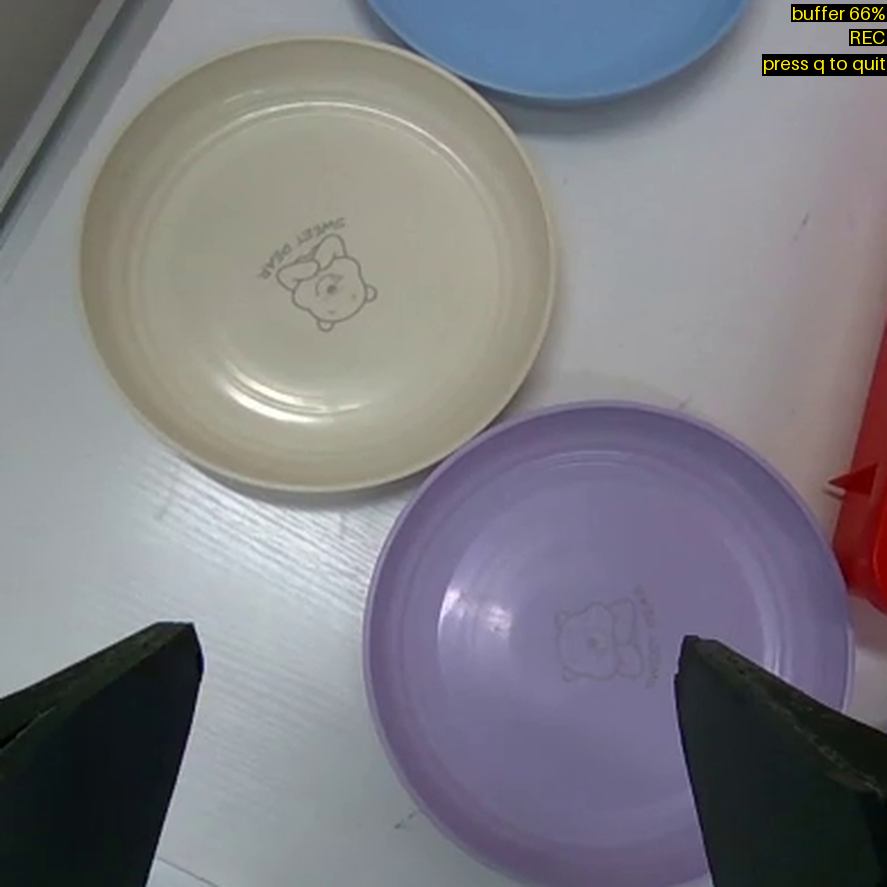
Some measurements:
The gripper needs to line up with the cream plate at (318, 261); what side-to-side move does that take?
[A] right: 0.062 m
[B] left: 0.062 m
[B] left: 0.062 m
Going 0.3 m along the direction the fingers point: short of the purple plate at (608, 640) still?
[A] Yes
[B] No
[B] No
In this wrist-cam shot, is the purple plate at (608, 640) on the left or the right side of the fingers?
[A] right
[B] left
[A] right
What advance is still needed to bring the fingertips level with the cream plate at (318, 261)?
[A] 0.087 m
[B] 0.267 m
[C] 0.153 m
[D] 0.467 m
[B] 0.267 m
